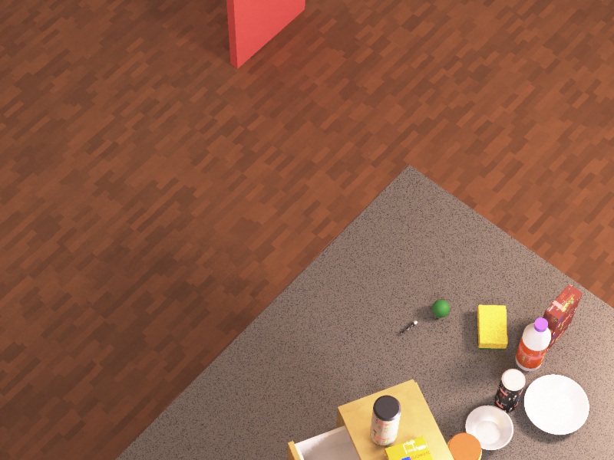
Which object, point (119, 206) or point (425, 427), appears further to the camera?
point (119, 206)

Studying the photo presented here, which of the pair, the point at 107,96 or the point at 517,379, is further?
the point at 107,96

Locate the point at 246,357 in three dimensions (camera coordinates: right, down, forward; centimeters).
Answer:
(-14.2, 30.0, 310.2)

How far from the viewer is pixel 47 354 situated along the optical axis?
3817mm

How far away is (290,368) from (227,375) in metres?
0.148

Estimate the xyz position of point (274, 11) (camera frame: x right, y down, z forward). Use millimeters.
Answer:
(-106, -715, 4309)

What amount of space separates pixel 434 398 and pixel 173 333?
1.059m

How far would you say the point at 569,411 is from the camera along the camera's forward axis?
9.960ft

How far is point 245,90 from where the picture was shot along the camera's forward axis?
4.307 metres

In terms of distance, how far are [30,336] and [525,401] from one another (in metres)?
1.545

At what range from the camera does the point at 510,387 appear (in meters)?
2.924

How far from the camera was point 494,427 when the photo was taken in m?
3.014

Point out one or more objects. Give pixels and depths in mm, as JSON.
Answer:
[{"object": "bowl", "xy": [490, 427], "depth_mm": 3014}, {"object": "plate", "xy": [556, 404], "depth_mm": 3044}]

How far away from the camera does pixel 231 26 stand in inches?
164.45

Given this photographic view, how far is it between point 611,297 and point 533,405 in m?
0.994

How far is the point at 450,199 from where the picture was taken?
3331 millimetres

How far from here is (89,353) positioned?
3.820 metres

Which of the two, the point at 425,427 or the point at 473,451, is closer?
the point at 425,427
